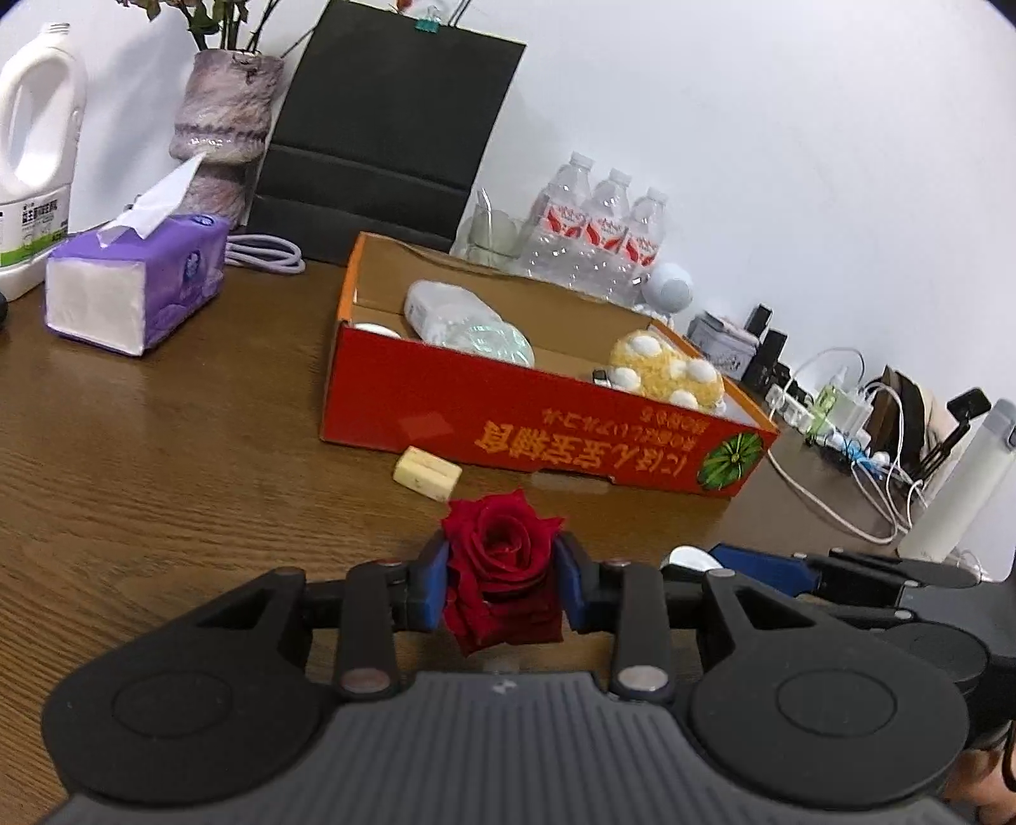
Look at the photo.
### If the image is rotated 180 degrees, which side of the yellow plush toy does the purple tissue pack end up on: left or right?
right

### Spin the picture a full turn in its own plane. Which side of the small yellow block located at (421, 471) is the purple tissue pack on then, left or right?
left

### Of the small yellow block located at (421, 471) or the yellow plush toy, which would a right-moving sweep hit last?
the yellow plush toy

### If a robot cleared objects in order of distance from the camera, nearest first, would the purple tissue pack be cleared before the yellow plush toy?
yes

### Would the small yellow block located at (421, 471) need a longer hook than the yellow plush toy to pull it in to the camera?
no

### With image rows numbered from the top starting at zero, is the row number of the small yellow block located at (421, 471) smaller than that of the purple tissue pack?
no

